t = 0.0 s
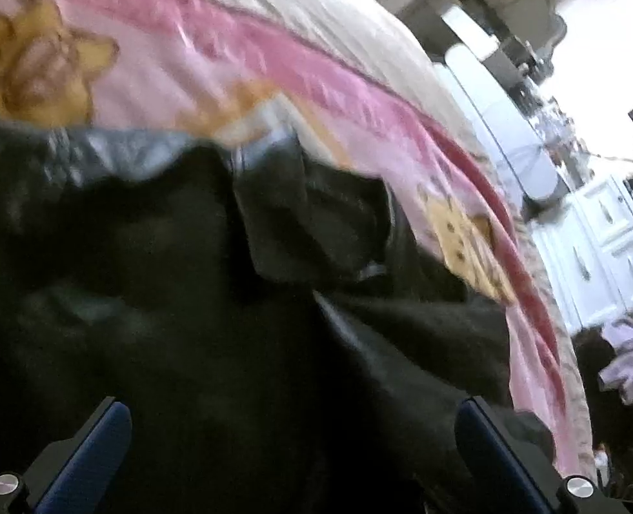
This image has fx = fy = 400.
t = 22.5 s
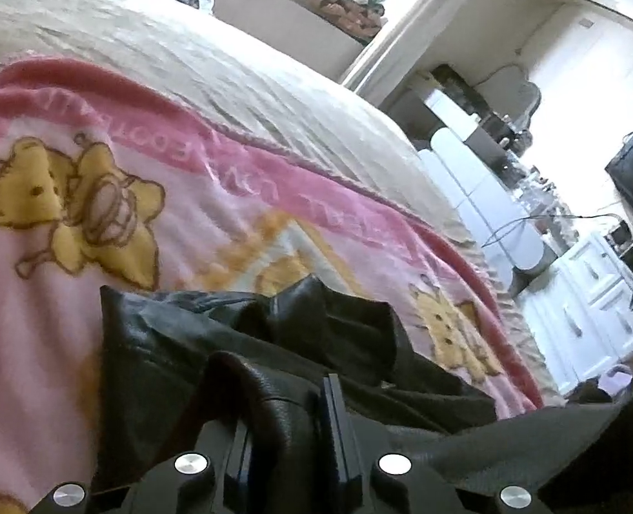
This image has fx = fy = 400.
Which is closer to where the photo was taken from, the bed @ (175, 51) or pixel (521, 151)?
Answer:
The bed @ (175, 51)
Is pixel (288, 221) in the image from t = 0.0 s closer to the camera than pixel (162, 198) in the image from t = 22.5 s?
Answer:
Yes
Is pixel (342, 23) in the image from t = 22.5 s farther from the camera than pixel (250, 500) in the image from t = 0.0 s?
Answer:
Yes
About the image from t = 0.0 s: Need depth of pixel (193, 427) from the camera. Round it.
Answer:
18 centimetres
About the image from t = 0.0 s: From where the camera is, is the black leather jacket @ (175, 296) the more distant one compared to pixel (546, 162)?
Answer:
No
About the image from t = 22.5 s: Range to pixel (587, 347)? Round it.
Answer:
129 centimetres
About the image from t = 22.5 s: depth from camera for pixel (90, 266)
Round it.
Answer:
31 centimetres
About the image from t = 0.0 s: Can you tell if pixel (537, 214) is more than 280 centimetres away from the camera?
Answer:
No
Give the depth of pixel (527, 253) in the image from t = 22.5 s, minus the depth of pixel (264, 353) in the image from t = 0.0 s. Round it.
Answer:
139 centimetres
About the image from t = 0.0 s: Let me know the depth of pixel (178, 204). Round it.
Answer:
24 centimetres
